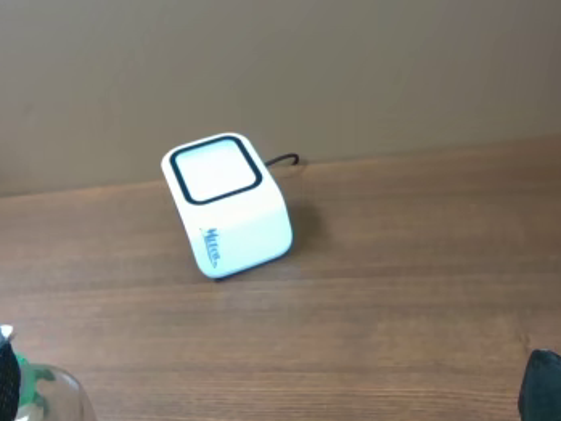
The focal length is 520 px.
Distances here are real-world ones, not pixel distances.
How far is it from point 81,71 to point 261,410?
47.7 cm

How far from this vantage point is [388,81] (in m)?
0.577

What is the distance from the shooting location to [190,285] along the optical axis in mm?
459

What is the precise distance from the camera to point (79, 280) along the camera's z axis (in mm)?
502

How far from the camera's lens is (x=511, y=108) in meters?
0.574

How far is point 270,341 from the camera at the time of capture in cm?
38.0

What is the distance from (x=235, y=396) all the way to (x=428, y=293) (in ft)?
0.524

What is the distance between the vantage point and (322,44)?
0.567 metres

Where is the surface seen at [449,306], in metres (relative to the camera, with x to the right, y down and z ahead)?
(0.120, 0.068, 0.378)

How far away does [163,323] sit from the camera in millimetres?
419

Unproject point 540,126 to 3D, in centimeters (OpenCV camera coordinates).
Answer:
(29.0, -9.4, 57.9)

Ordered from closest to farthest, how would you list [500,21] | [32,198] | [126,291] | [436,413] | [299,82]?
1. [436,413]
2. [126,291]
3. [500,21]
4. [299,82]
5. [32,198]

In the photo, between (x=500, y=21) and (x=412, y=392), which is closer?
(x=412, y=392)

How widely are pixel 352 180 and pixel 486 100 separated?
0.172 m

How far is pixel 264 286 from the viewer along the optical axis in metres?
0.437

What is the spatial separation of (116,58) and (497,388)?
0.523m

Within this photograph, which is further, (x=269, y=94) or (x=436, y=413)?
(x=269, y=94)

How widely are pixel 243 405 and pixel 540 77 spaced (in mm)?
457

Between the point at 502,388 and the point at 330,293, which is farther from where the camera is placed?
the point at 330,293

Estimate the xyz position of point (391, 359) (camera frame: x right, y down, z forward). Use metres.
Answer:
(0.072, 0.096, 0.345)

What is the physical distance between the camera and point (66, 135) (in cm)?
67.3

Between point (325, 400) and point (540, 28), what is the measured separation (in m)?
0.436

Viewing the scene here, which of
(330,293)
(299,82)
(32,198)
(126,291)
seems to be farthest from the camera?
(32,198)
